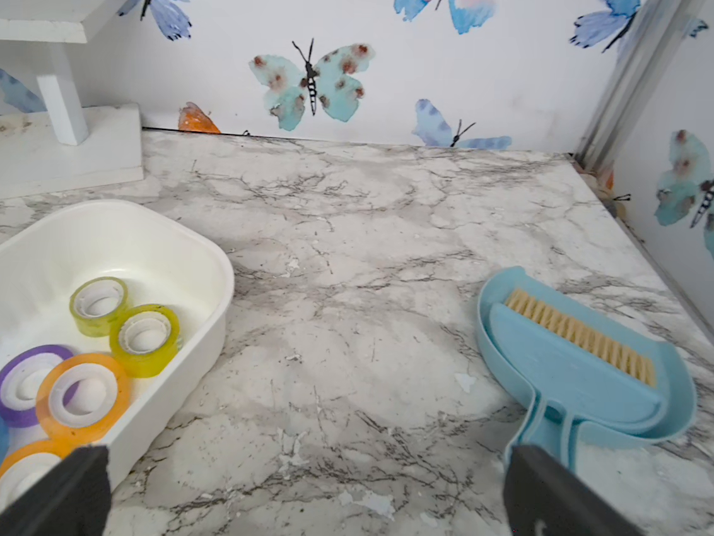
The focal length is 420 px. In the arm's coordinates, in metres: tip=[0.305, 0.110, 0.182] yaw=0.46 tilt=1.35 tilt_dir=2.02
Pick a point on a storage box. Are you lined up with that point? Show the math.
Storage box: at (140, 243)
Going straight down, the gripper lands: below the picture
Offset right in the picture ≈ -0.122 m
Offset up in the picture ≈ 0.212 m
Picture right, in the arm's axes = (cos(yaw), sin(yaw)) = (cos(0.46), sin(0.46)) = (0.896, 0.444)
Picture up, in the arm's axes = (-sin(yaw), cos(yaw)) = (-0.444, 0.896)
Move = offset right * picture right + offset up * picture up = -0.122 * (0.896, 0.444) + 0.212 * (-0.444, 0.896) = (-0.203, 0.136) m
Target = tip + move = (0.305, 0.110) + (-0.203, 0.136) = (0.102, 0.246) m
Distance to move = sqrt((-0.203)^2 + 0.136^2) = 0.244 m
Lined up (within 0.02 m)? 0.244 >= 0.02, so no
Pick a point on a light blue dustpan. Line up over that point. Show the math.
Light blue dustpan: at (586, 375)
Going straight down, the gripper lands: below the picture
Offset right in the picture ≈ 0.205 m
Offset up in the picture ≈ 0.130 m
Picture right, in the arm's axes = (cos(yaw), sin(yaw)) = (cos(0.46), sin(0.46)) = (0.896, 0.444)
Picture up, in the arm's axes = (-sin(yaw), cos(yaw)) = (-0.444, 0.896)
Move = offset right * picture right + offset up * picture up = 0.205 * (0.896, 0.444) + 0.130 * (-0.444, 0.896) = (0.126, 0.207) m
Target = tip + move = (0.305, 0.110) + (0.126, 0.207) = (0.431, 0.317) m
Distance to move = sqrt(0.126^2 + 0.207^2) = 0.242 m
Lined up to begin with (within 0.02 m)? 0.242 >= 0.02, so no
